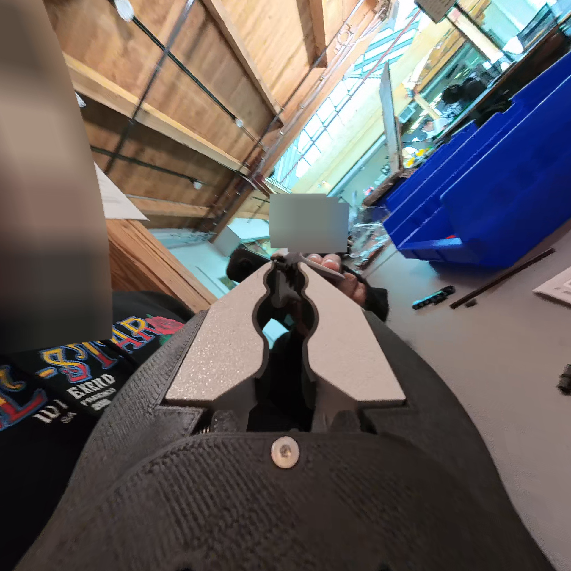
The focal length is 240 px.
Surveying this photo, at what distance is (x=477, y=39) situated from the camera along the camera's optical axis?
120.32 inches

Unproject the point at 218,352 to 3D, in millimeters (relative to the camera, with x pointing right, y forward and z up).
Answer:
(-21, 76, -21)

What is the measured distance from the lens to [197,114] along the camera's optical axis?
3.37m

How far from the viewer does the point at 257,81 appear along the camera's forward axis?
3431 mm

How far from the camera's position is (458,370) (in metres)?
0.20

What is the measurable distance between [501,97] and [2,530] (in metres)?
4.00

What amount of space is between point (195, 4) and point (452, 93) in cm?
344.6

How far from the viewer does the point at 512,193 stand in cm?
22.8

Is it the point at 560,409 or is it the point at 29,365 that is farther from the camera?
the point at 29,365

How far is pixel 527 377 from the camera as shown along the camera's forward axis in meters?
0.15

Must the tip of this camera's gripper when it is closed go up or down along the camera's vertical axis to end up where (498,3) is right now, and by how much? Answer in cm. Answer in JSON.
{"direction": "up", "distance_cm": 456.3}

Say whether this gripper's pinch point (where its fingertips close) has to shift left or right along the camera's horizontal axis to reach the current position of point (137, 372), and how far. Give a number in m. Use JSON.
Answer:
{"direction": "left", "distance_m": 0.043}

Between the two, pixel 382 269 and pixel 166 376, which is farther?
pixel 382 269

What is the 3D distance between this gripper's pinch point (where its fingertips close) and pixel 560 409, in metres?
0.17

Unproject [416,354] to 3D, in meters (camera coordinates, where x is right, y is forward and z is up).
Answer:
(0.042, 0.076, -0.022)

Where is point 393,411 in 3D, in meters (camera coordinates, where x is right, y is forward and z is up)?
(0.027, 0.061, -0.032)

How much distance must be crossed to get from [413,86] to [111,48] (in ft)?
16.91

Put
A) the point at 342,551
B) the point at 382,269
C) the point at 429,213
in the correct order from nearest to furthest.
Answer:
the point at 342,551, the point at 429,213, the point at 382,269

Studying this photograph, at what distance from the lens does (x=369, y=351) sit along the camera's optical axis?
0.253 ft

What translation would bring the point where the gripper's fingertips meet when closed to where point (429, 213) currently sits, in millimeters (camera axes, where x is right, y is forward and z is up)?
(251, 265, 110)

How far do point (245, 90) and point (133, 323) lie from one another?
460.1cm

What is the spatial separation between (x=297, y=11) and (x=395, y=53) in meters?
2.48

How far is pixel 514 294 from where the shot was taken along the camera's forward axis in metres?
0.21

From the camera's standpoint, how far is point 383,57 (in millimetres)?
4681

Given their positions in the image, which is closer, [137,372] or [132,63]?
[137,372]

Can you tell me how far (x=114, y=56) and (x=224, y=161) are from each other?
204.8 centimetres

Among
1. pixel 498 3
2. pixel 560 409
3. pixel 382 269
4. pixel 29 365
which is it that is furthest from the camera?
pixel 498 3
